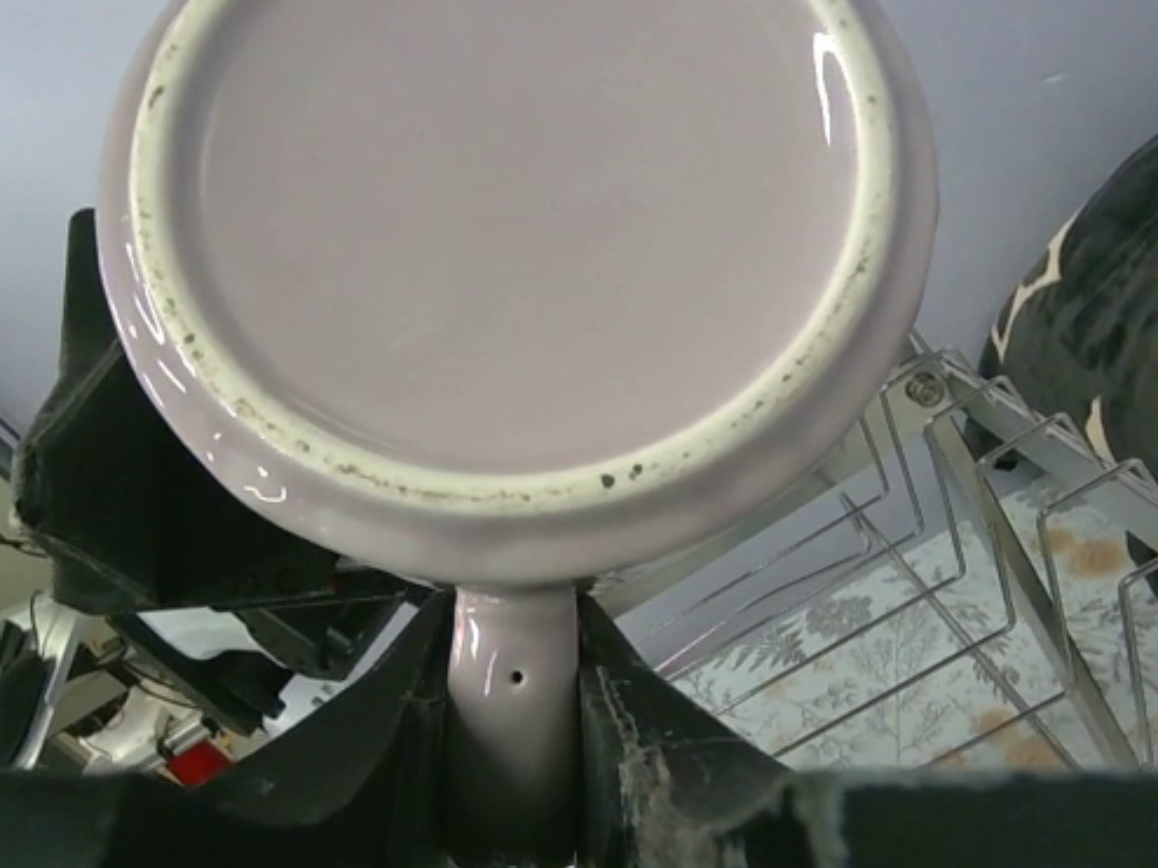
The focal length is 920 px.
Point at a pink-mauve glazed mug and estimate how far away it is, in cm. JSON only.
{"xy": [519, 235], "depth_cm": 10.7}
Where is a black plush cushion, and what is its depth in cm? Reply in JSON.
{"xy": [1128, 331], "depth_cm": 53.2}
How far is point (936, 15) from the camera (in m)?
0.646
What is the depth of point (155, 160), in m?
0.106
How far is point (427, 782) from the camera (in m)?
0.103
